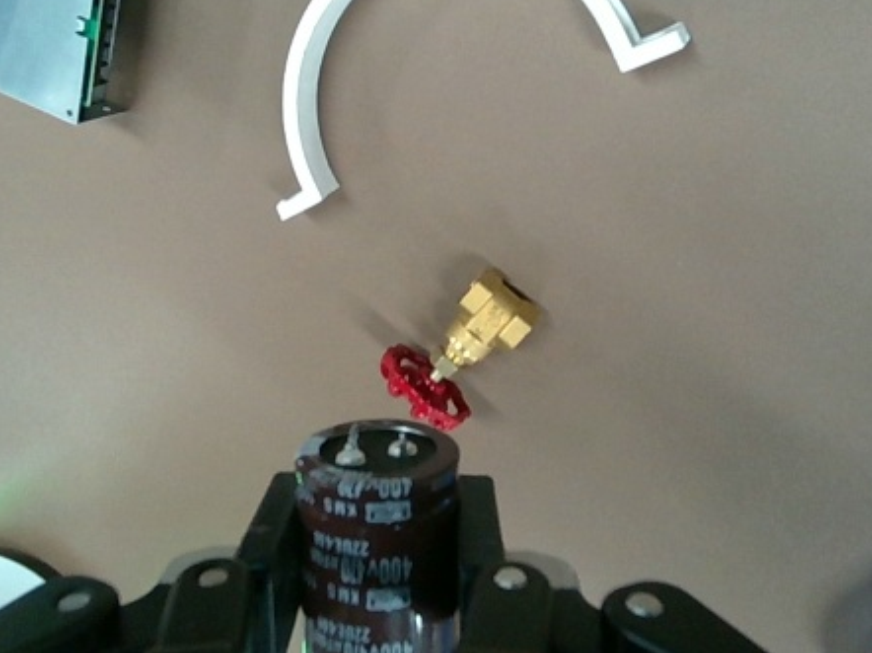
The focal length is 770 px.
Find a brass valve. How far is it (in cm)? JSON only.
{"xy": [498, 316], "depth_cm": 35.6}
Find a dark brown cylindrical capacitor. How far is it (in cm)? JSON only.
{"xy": [375, 494], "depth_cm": 12.9}
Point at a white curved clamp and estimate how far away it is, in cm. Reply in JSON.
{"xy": [634, 50], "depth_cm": 29.9}
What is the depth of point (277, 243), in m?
0.41
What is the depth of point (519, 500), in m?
0.42
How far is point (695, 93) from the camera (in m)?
0.32
